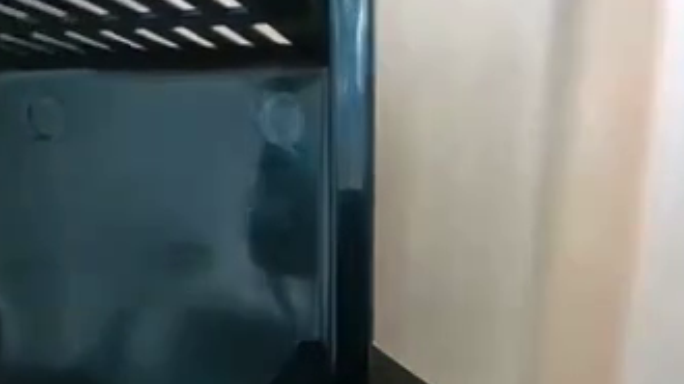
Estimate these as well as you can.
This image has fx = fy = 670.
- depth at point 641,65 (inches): 7.5
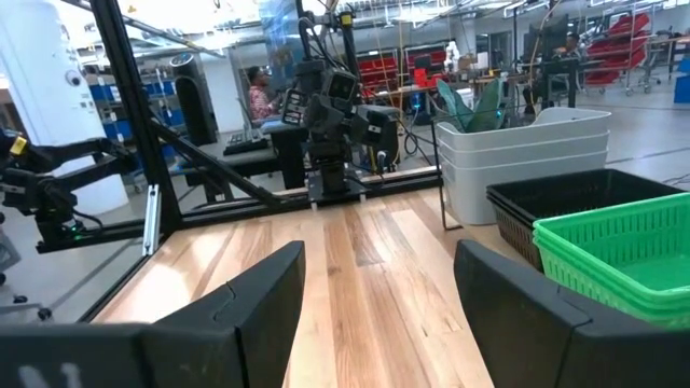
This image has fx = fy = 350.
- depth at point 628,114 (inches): 175.7
